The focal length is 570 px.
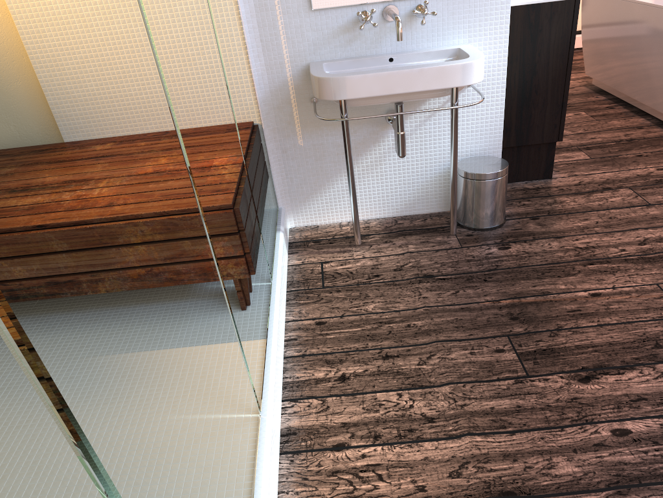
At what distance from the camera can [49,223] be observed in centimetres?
54

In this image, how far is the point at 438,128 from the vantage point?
99.6 inches

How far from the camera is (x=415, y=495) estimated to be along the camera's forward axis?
144cm

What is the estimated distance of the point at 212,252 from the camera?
1.20 metres

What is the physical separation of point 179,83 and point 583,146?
284cm

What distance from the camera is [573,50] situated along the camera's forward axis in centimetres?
261

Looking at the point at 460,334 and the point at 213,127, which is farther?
the point at 460,334

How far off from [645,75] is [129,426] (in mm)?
3802

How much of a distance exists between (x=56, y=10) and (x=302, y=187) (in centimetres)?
205

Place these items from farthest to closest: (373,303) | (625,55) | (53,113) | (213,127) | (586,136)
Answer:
1. (625,55)
2. (586,136)
3. (373,303)
4. (213,127)
5. (53,113)

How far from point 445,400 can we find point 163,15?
1.25 m

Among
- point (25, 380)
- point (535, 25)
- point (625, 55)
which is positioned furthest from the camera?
point (625, 55)

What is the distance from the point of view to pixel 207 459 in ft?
3.23

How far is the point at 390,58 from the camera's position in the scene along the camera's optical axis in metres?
2.32

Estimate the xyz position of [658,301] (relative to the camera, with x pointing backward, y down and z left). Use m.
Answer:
(-1.99, 0.10, -1.13)

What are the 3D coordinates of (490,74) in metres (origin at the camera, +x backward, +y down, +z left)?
(-2.41, -0.83, -0.67)

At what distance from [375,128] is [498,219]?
0.68m

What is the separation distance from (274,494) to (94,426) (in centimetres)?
95

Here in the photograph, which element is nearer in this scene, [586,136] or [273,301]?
[273,301]

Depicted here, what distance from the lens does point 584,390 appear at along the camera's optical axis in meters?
1.67

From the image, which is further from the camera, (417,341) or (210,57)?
(417,341)

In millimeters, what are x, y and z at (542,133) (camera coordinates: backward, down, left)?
(-2820, -681, -1036)

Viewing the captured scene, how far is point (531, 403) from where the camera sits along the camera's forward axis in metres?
1.65
